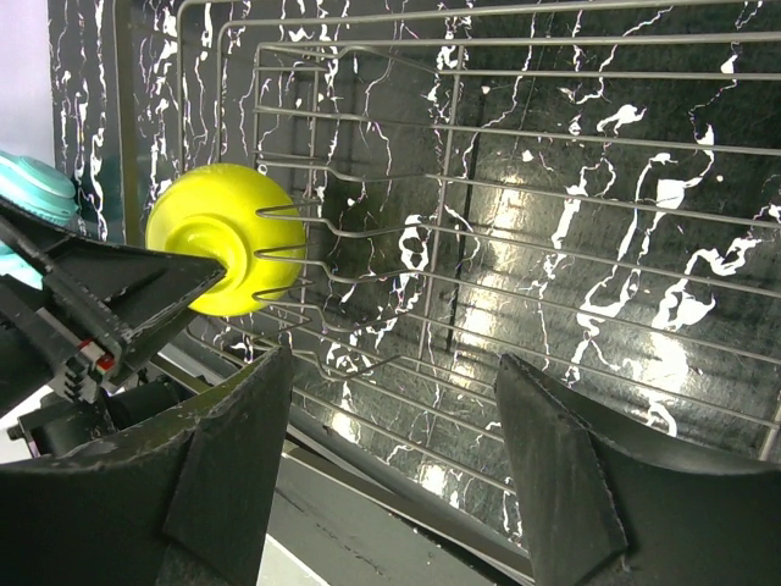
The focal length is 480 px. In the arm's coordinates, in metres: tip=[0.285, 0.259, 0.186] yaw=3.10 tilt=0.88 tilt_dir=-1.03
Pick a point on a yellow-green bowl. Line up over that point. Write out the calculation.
Yellow-green bowl: at (204, 216)
Where the gripper would land: (552, 288)
Gap right in the image ~ -0.187 m
Gap up in the image ~ 0.045 m
Image right, in the arm's axes = (cos(yaw), sin(yaw)) = (cos(3.10), sin(3.10)) = (-0.999, 0.042)
Image up, in the arm's axes = (-sin(yaw), cos(yaw)) = (-0.042, -0.999)
Move = gap right * image right + gap up * image up = -0.187 * (-0.999, 0.042) + 0.045 * (-0.042, -0.999) = (0.185, -0.053) m
Target = tip + move = (0.285, 0.259) + (0.185, -0.053) = (0.470, 0.206) m
Length of the move = sqrt(0.185**2 + (-0.053)**2) = 0.192 m
Already lined up (within 0.02 m)? 0.192 >= 0.02, so no
